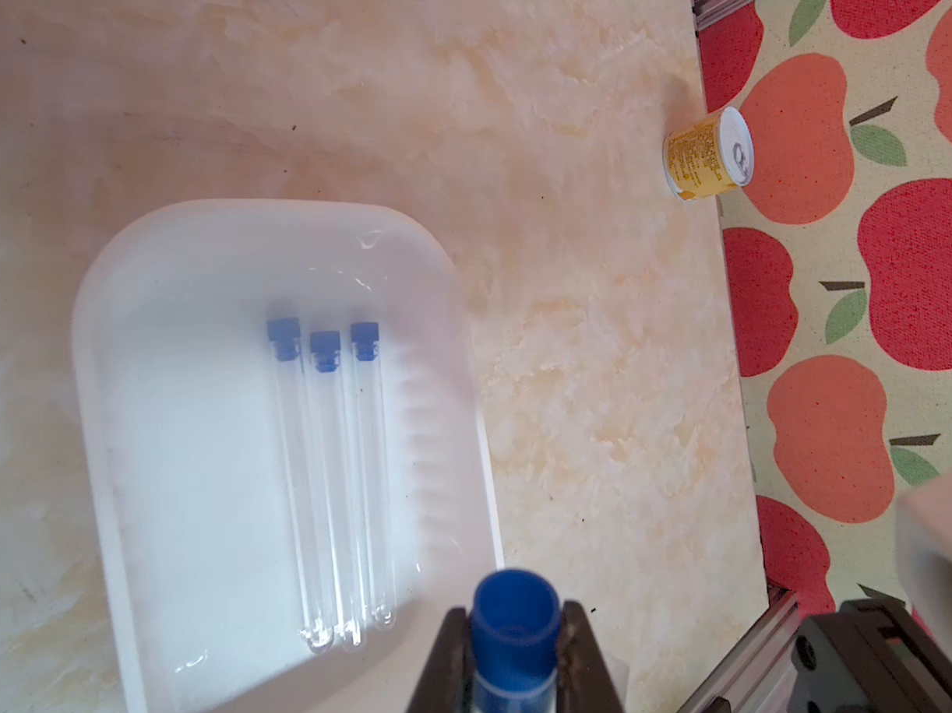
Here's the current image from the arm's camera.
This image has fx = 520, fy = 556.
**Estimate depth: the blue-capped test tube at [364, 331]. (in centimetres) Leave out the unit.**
29.8

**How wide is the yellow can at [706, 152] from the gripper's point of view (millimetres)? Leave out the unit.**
92

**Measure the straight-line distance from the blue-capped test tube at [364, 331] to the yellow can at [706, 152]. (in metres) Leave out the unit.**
0.399

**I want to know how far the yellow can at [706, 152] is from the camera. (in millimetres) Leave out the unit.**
523

